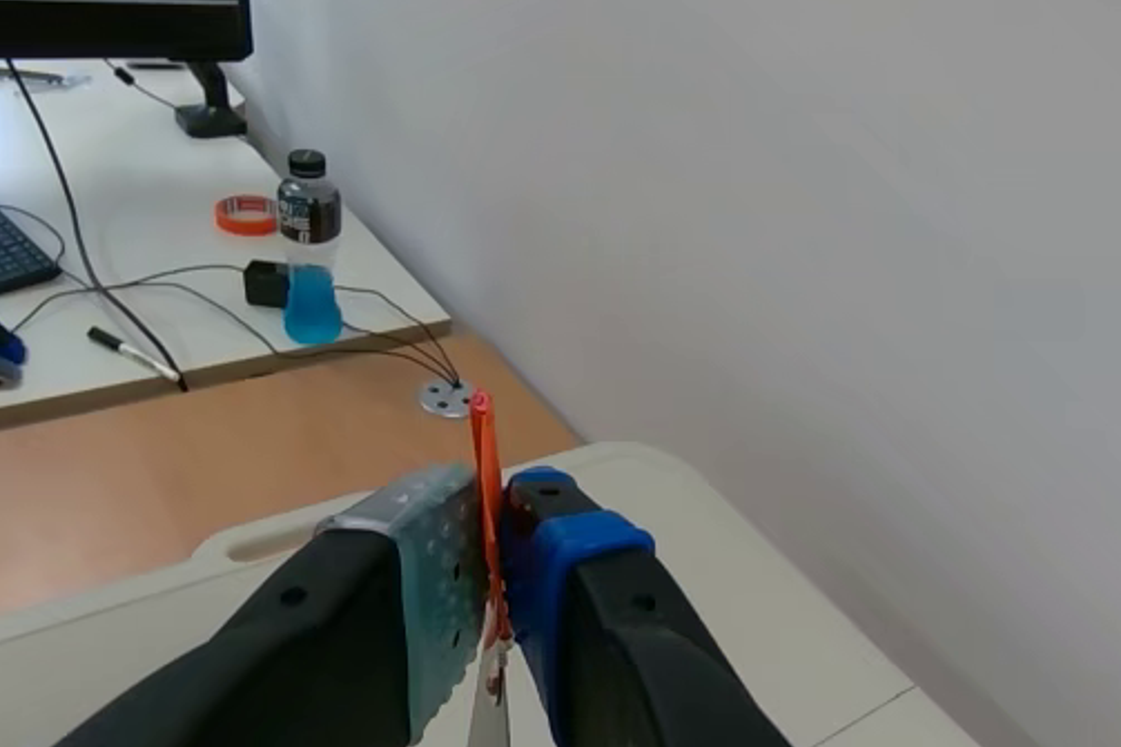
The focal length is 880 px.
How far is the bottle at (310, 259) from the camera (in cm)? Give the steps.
Physical size ≈ 22.3 cm
Edge pixels: (308, 150), (312, 344)
Size in pixels = √((312 - 308)² + (344 - 150)²) = 194 px
Distance from the camera = focal length · physical size / size in pixels = 880 · 22.3 / 194 = 101.2 cm
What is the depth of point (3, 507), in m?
0.79
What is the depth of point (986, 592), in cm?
63.8
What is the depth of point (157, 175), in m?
1.30
